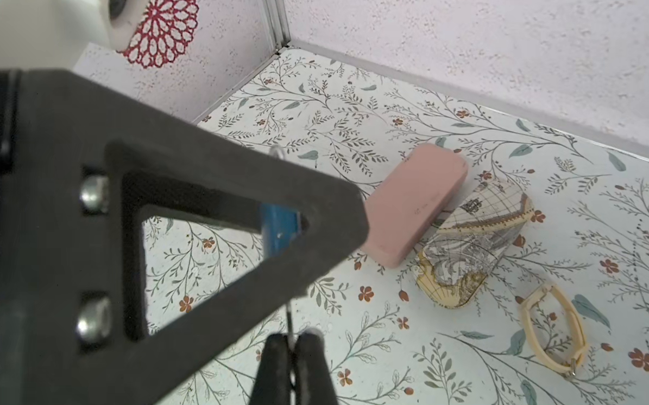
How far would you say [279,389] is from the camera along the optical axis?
78 mm

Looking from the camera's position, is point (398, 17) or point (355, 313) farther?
point (398, 17)

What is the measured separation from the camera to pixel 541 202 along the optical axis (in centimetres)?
45.4

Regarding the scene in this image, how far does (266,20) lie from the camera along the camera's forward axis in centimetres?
73.4

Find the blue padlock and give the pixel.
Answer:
[277,225]

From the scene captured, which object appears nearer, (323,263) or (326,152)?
(323,263)

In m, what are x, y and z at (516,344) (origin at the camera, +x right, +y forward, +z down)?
(0.175, 0.375, 0.120)

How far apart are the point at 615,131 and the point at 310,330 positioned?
1.539 ft

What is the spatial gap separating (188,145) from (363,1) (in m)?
0.620

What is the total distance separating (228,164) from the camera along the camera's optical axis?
3.18 inches

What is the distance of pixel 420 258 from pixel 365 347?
99 millimetres

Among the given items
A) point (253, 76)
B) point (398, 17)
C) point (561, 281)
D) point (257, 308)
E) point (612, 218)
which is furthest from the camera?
point (253, 76)

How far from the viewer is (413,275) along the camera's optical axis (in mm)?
421

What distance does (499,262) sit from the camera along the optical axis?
42.0 cm

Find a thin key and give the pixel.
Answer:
[288, 320]

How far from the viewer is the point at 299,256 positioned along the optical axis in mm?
84

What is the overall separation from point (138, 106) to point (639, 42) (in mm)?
563

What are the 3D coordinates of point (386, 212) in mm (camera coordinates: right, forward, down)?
(69, 433, 8)

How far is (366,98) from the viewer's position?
59.6 cm
